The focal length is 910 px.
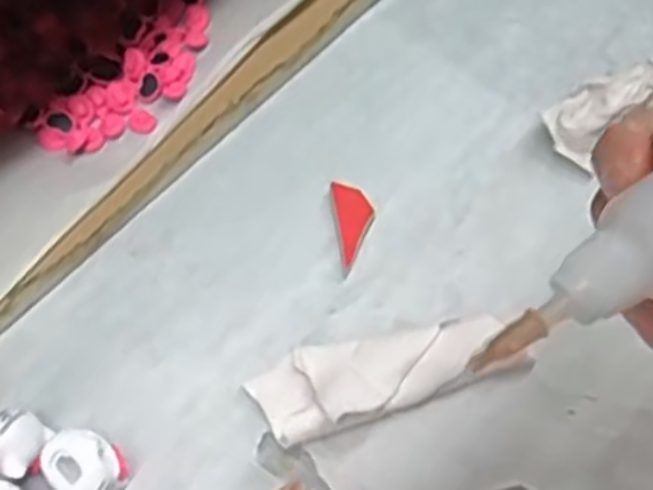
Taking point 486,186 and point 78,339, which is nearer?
point 78,339

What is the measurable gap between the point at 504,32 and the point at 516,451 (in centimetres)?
19.9

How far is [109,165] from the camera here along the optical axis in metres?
0.350

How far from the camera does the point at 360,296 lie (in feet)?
1.114

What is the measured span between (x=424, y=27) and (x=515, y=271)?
0.445ft

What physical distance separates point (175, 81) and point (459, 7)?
0.142 meters

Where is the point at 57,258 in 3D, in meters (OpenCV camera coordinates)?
(-0.098, 0.005, 0.333)

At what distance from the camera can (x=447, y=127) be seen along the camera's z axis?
1.252 ft

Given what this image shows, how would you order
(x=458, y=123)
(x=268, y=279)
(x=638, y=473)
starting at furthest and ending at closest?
1. (x=458, y=123)
2. (x=268, y=279)
3. (x=638, y=473)

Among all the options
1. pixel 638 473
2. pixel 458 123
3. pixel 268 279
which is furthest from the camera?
pixel 458 123

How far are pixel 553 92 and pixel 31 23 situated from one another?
0.737ft

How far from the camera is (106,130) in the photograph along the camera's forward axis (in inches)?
14.17

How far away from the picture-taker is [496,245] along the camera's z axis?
1.159 feet

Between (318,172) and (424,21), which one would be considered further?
(424,21)

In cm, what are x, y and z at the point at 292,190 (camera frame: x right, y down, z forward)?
(-1.4, -2.2, 36.4)

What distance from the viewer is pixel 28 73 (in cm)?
36.6

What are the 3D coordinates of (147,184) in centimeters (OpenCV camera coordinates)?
(-6.9, -2.3, 35.4)

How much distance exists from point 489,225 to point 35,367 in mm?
178

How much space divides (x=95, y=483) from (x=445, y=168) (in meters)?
0.182

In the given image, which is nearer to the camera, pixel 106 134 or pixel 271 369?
pixel 271 369

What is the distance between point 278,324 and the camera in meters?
0.331

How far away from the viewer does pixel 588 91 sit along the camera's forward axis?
1.241ft

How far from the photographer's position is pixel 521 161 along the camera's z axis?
0.370m
